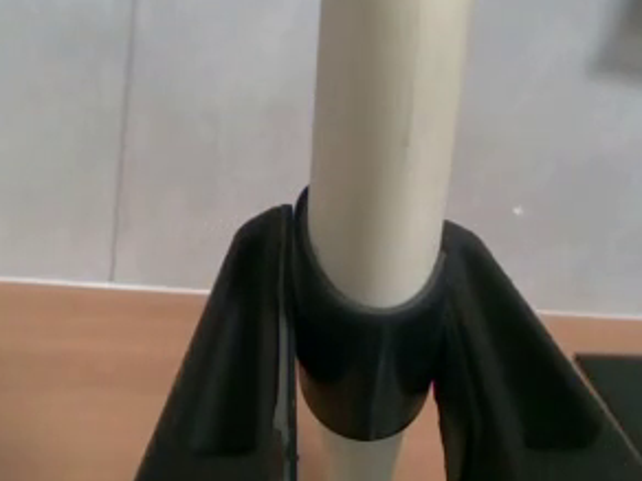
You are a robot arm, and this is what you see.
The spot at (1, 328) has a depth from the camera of 62.6 cm.
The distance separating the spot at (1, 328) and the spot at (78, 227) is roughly 13.1 cm.
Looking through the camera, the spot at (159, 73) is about 63.2 cm away.
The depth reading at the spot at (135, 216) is 71.7 cm.
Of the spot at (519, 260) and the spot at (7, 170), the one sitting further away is the spot at (519, 260).
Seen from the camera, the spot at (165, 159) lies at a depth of 68.4 cm.
